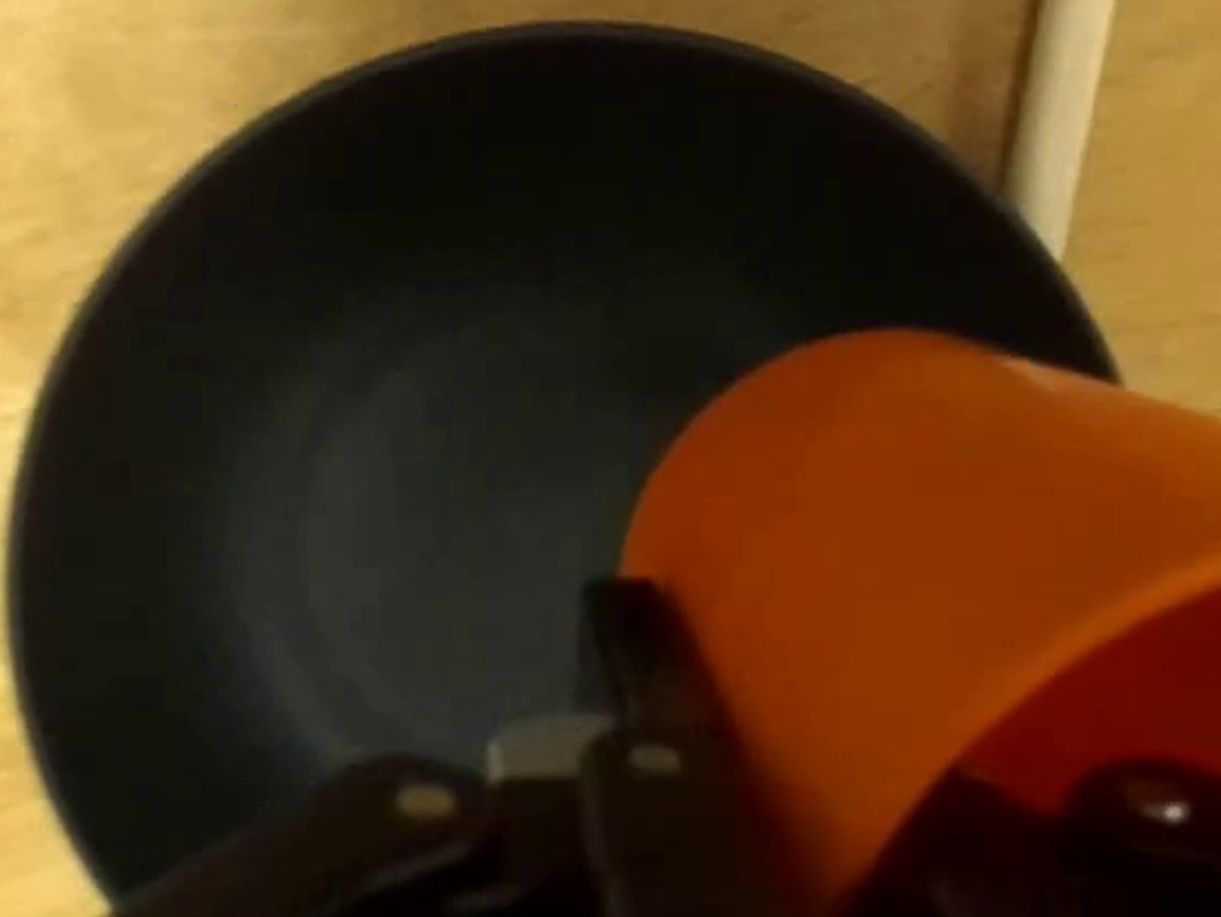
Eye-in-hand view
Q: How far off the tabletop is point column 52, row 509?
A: 0.061 m.
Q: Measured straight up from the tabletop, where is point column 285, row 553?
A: 0.016 m.
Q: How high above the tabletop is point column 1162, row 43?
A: 0.000 m.
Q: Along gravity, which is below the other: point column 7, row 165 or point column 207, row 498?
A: Point column 7, row 165.
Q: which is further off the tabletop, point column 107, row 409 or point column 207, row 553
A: Point column 107, row 409.
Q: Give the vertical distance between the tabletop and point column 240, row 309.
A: 0.041 m.
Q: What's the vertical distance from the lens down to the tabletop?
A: 0.304 m.
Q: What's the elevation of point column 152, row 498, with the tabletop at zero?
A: 0.041 m.
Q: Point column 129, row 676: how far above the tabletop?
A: 0.045 m.
